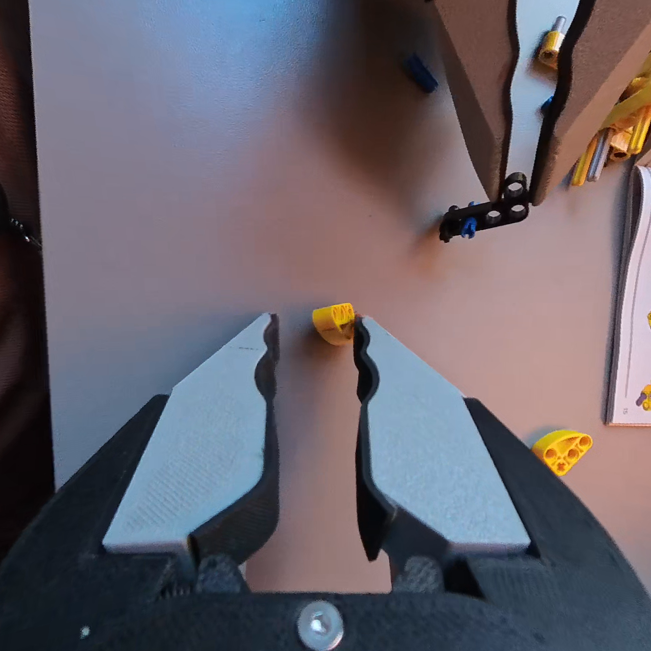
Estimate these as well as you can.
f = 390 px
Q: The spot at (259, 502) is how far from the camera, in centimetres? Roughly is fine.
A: 7
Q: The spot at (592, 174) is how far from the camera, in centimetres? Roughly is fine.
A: 17
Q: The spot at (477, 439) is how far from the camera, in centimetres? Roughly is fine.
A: 8
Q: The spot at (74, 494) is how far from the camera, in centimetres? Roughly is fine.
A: 7
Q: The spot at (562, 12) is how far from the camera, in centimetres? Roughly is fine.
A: 18
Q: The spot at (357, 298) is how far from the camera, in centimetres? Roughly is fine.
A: 16
